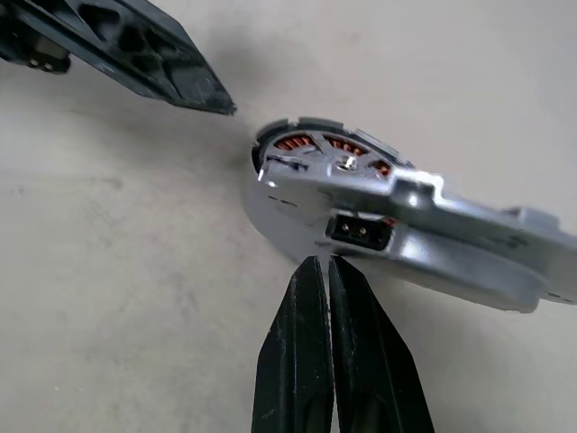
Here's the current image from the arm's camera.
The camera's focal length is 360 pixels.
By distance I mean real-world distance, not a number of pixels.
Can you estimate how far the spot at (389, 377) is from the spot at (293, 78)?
Around 19.1 centimetres
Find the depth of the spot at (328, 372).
Around 6.3 centimetres
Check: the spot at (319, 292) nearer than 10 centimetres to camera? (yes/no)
Yes
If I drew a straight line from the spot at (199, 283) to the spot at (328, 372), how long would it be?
Around 10.1 centimetres
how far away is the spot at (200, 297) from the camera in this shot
Around 15.1 centimetres
